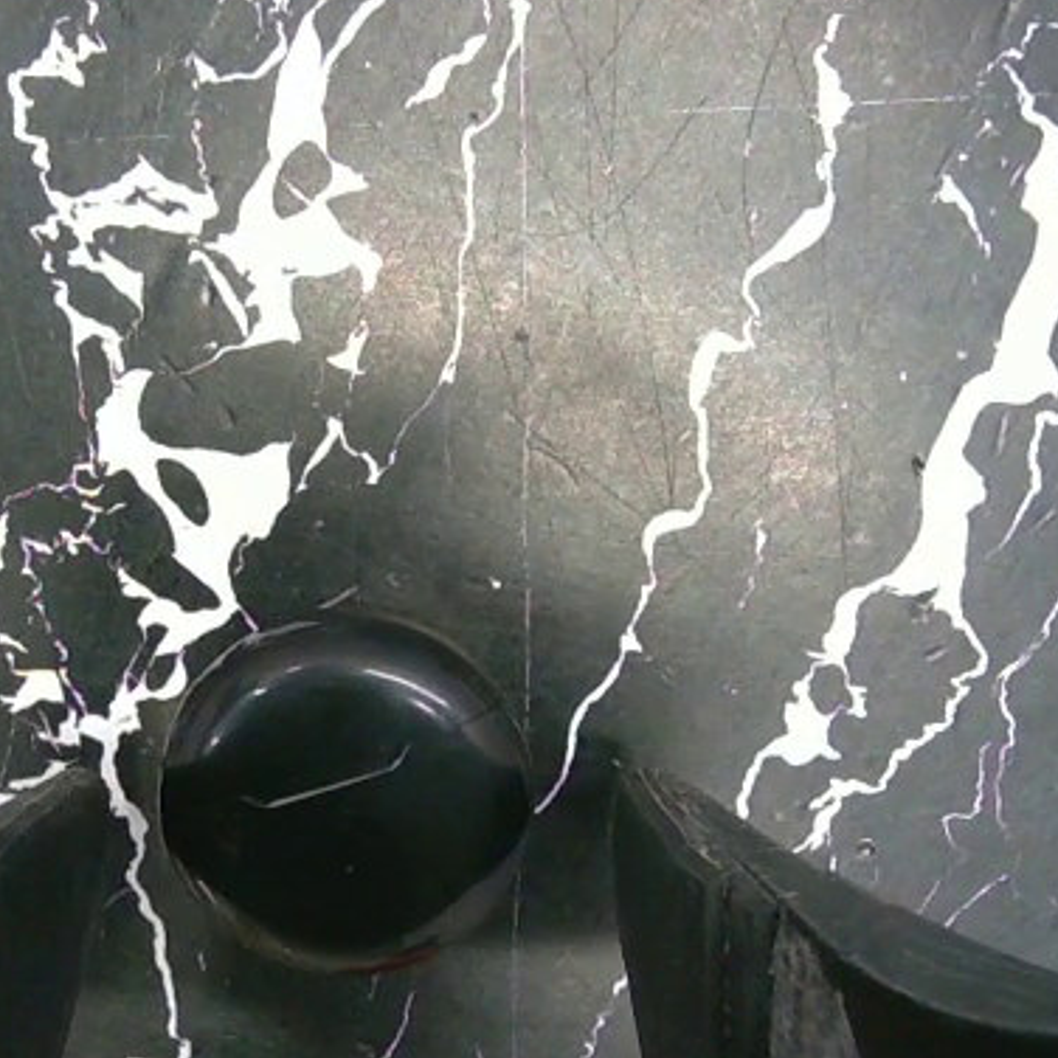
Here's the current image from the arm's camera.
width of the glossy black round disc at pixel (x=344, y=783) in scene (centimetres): 4.9
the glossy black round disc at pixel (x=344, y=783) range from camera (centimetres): 14.1
